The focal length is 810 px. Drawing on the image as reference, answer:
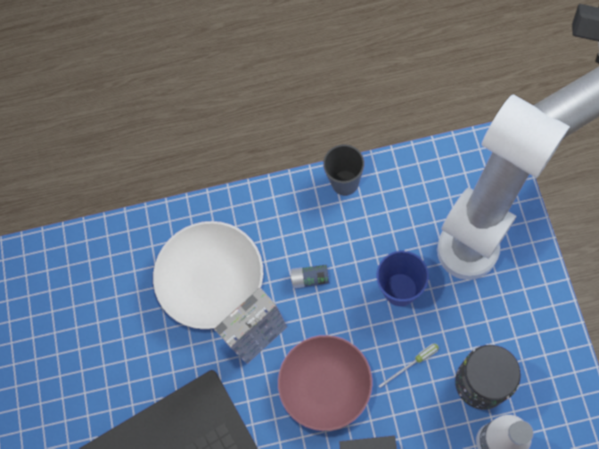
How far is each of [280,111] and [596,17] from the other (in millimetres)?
1366

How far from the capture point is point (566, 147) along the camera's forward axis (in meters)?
2.386

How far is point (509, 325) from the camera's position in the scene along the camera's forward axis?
1316 millimetres

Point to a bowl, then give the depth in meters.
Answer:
(207, 273), 1.383 meters

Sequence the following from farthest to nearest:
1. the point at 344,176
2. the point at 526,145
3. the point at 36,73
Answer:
1. the point at 36,73
2. the point at 344,176
3. the point at 526,145

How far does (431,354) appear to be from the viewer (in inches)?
51.28

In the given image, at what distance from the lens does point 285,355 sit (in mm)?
1332

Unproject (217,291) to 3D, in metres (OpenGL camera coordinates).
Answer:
(-0.138, -0.114, -1.371)

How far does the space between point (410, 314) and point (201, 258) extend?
0.368m

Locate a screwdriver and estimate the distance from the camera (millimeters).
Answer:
(418, 359), 1298 millimeters

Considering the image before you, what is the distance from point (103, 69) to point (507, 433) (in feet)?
6.363

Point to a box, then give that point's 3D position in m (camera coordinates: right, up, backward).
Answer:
(251, 325), at (-0.069, -0.147, -1.177)

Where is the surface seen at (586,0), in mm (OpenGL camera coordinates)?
(909, 711, -2534)

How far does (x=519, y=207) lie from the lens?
1.378m

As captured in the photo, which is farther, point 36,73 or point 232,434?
point 36,73

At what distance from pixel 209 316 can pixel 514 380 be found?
1.655 feet

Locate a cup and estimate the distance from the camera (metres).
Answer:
(402, 277), 1.352 metres

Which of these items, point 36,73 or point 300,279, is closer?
point 300,279

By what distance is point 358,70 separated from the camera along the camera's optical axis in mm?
2522

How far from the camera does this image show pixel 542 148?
1006mm

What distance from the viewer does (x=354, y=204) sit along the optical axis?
1.404 meters
